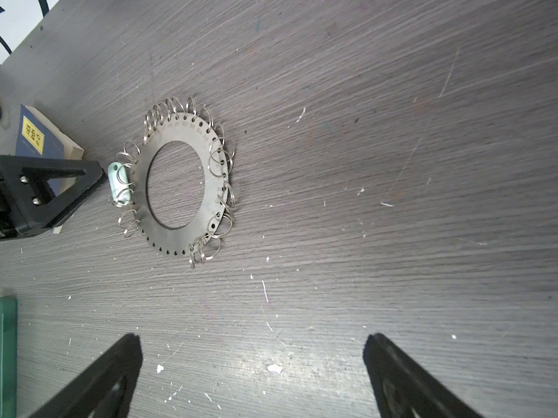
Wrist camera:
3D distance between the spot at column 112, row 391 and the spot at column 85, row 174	9.8 inches.
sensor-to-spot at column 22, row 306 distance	14.2 inches.
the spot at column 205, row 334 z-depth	8.4 inches.
